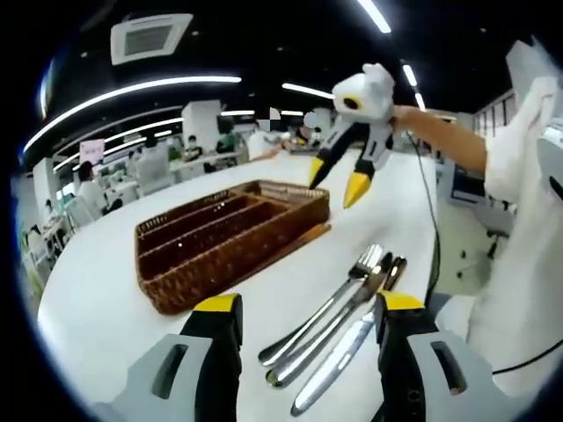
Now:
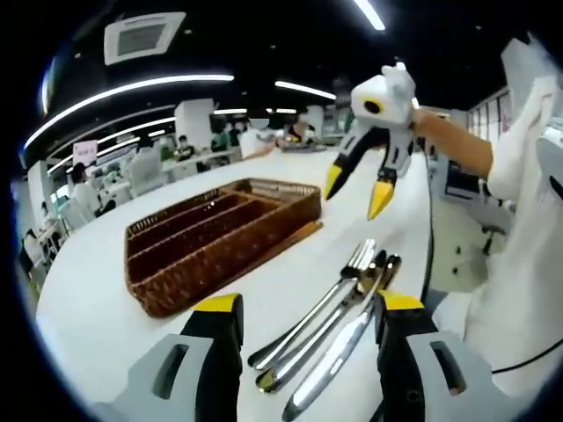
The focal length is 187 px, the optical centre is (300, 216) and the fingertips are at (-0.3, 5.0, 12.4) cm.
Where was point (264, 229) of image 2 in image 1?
[274, 230]
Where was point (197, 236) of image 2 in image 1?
[207, 236]
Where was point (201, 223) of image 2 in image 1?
[212, 223]
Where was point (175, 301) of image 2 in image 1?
[186, 298]
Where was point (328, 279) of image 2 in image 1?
[336, 279]
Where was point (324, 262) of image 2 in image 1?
[332, 263]
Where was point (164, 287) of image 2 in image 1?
[176, 285]
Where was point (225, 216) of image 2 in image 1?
[236, 217]
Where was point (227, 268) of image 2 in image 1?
[238, 267]
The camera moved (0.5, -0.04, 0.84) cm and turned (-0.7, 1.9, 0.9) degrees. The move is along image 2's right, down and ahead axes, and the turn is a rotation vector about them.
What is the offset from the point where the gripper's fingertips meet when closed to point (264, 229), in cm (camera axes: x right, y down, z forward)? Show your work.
Same point in image 1: (274, 230)
Lens distortion: small
Without the rotation = (274, 230) rotated by (0.7, -1.9, -0.9) degrees = (268, 228)
Shift in x = 268 - 264 = 4 px, too small to triangulate
Estimated depth: about 25.2 cm
Right of the camera = (x - centre x) * depth / focal length = (264 - 300) * 25.2 / 187 = -4.9 cm
Down from the camera = (y - centre y) * depth / focal length = (229 - 216) * 25.2 / 187 = 1.8 cm
From the fingertips = (right, down, depth) - fingertips = (-4.9, 1.8, 25.2) - (-0.3, 5.0, 12.4) = (-4.6, -3.2, 12.8) cm
Between the fingers? no
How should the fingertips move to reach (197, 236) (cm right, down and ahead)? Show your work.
Same point in image 1: (207, 236)
Lens distortion: too large to triangulate
Estimated depth: about 25.7 cm
Right of the camera: about -16.0 cm
Down from the camera: about 3.0 cm
From the fingertips = (right, down, depth) - fingertips = (-16.0, 3.0, 25.7) - (-0.3, 5.0, 12.4) = (-15.7, -2.0, 13.3) cm
Between the fingers? no
